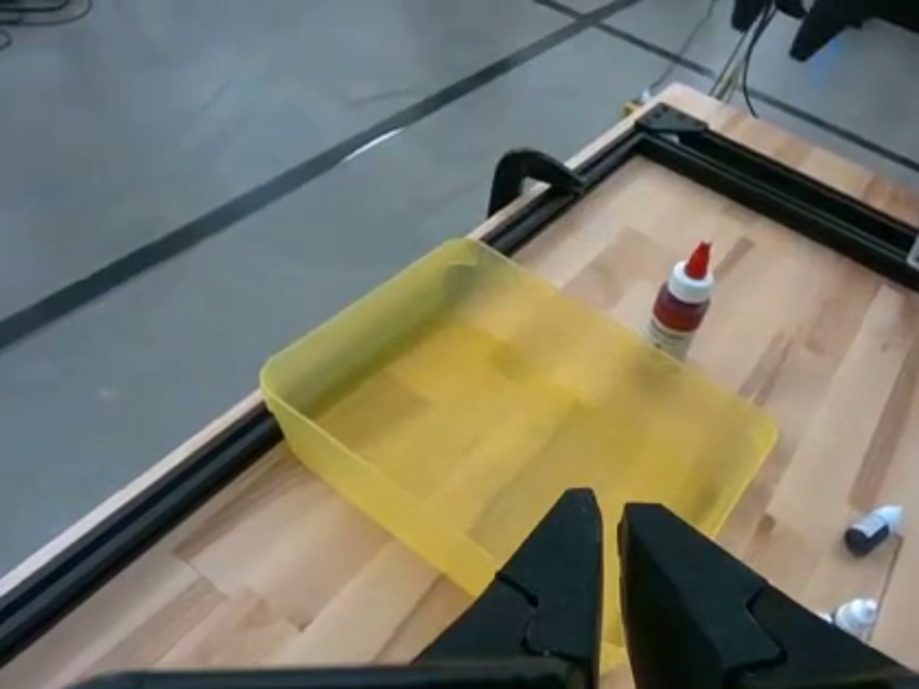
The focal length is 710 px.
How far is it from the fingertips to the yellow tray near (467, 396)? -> 0.385 meters
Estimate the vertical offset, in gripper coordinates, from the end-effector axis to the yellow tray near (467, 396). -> down 0.109 meters
